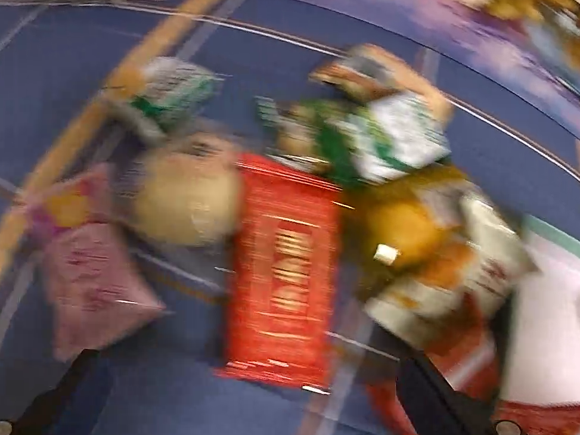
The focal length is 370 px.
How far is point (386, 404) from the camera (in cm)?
16.5
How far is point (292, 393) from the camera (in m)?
0.183
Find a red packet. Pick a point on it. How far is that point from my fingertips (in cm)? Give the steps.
Where the fingertips would meet: pixel (250, 346), depth ≈ 13.1 cm
Red packet: pixel (287, 244), depth ≈ 18.6 cm
Ahead = object depth - fingertip depth = 18.6 - 13.1 = 5.5 cm
Right of the fingertips ≈ 1.9 cm
Down from the fingertips ≈ -3.8 cm
Distance = √(ahead² + right² + down²) = √(5.5² + 1.9² + (-3.8)²) = 6.9 cm
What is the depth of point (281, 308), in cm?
17.8
